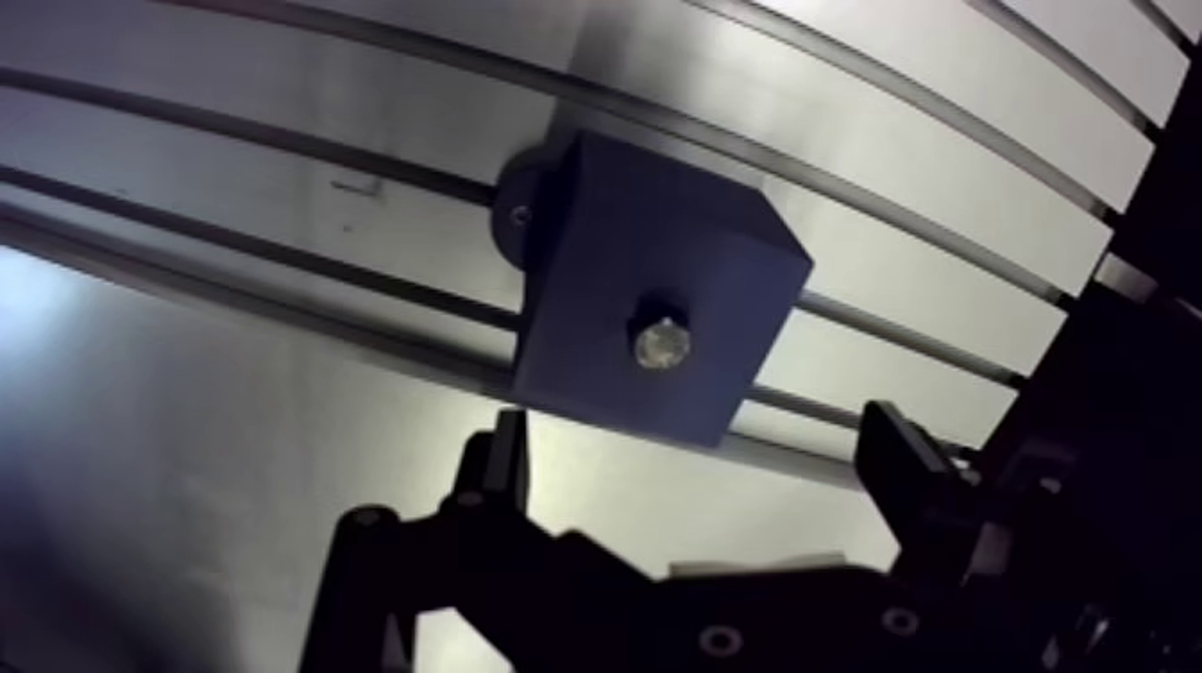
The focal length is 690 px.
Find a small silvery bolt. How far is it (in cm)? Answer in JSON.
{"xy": [660, 342], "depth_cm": 20.0}
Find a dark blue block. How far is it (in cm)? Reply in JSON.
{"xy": [666, 238], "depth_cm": 19.2}
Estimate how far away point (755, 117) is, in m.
0.241
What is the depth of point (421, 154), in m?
0.249
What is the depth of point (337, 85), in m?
0.235
